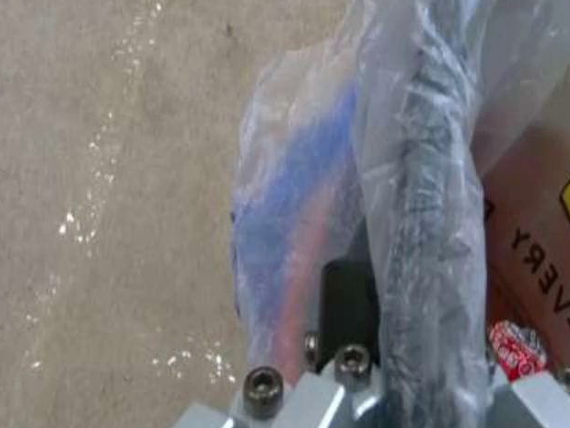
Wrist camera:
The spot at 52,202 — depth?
50.5 centimetres.
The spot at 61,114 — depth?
54.7 centimetres.
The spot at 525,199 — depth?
21.3 centimetres.
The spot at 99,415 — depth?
42.8 centimetres.
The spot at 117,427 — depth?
42.4 centimetres.
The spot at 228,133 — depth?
56.1 centimetres.
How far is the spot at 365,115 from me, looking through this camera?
11.1 centimetres.
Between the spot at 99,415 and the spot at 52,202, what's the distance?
17.9 centimetres.
